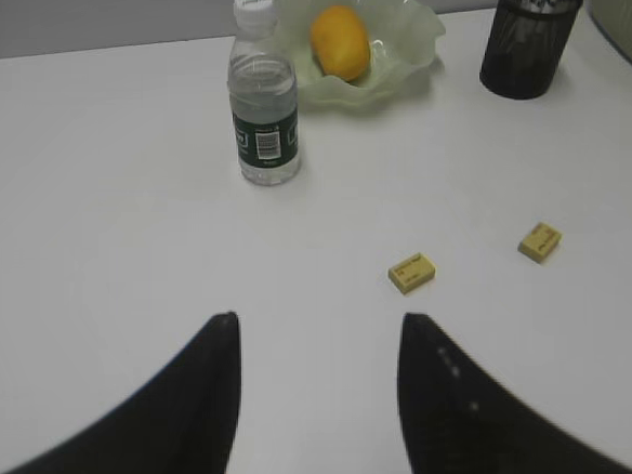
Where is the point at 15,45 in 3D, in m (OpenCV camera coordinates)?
(-0.366, -0.233, 0.636)

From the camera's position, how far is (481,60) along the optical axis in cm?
63.5

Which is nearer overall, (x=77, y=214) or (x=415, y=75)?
(x=77, y=214)

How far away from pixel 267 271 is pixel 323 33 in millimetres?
294

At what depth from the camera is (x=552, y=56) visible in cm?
56.3

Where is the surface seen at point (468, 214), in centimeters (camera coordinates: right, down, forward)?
(13.7, -2.0, 48.3)

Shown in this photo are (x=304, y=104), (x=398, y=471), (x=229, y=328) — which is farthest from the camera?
(x=304, y=104)

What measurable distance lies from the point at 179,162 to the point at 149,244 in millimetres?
103

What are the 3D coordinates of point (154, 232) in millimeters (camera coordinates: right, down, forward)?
(-144, -4, 473)

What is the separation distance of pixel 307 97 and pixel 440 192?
0.177m

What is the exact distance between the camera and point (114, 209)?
19.31 inches

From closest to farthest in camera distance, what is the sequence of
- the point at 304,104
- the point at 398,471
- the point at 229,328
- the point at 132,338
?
the point at 229,328 → the point at 398,471 → the point at 132,338 → the point at 304,104

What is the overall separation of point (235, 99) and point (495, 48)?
31.0 cm

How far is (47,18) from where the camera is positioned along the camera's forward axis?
0.616 meters

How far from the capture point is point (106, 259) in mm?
455

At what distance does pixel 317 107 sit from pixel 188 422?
0.531m

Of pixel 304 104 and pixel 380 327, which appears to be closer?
pixel 380 327

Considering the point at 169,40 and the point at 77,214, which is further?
the point at 169,40

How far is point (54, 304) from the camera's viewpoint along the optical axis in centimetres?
42.7

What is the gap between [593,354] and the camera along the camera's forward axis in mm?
400

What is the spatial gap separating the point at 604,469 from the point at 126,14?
2.254 feet

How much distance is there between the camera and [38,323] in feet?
1.368

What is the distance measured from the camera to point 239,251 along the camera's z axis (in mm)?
459
